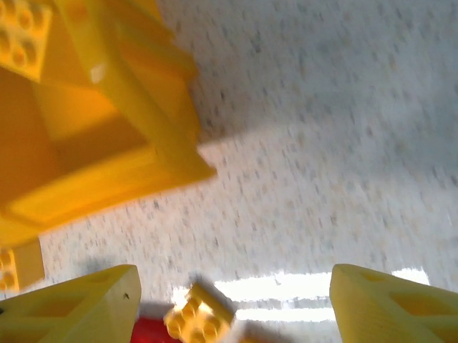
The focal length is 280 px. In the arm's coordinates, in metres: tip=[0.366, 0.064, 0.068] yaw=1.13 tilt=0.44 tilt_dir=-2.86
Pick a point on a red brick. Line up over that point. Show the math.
Red brick: pixel (154, 332)
Where the gripper would land: (266, 225)
Gap right in the image ≈ -0.068 m
Gap up in the image ≈ -0.072 m
Image right, in the arm's axes = (cos(yaw), sin(yaw)) = (cos(1.13), sin(1.13)) = (0.427, 0.904)
Image up, in the arm's axes = (-sin(yaw), cos(yaw)) = (-0.904, 0.427)
Move = gap right × image right + gap up × image up = -0.068 × (0.427, 0.904) + (-0.072) × (-0.904, 0.427) = (0.036, -0.092) m
New position = tip + move = (0.366, 0.064) + (0.036, -0.092) = (0.402, -0.028) m
Distance to move = √(0.036² + (-0.092)²) = 0.099 m
Lined up before the move (within 0.02 m)? 0.099 ≥ 0.02, so no
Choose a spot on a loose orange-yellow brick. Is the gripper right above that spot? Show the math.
Loose orange-yellow brick: pixel (197, 318)
Where the gripper would land: (266, 225)
Gap right in the image ≈ -0.038 m
Gap up in the image ≈ -0.056 m
Image right, in the arm's axes = (cos(yaw), sin(yaw)) = (cos(1.13), sin(1.13)) = (0.427, 0.904)
Image up, in the arm's axes = (-sin(yaw), cos(yaw)) = (-0.904, 0.427)
Move = gap right × image right + gap up × image up = -0.038 × (0.427, 0.904) + (-0.056) × (-0.904, 0.427) = (0.034, -0.058) m
New position = tip + move = (0.366, 0.064) + (0.034, -0.058) = (0.400, 0.006) m
Distance to move = √(0.034² + (-0.058)²) = 0.067 m
Lined up (within 0.02 m)? 0.067 ≥ 0.02, so no
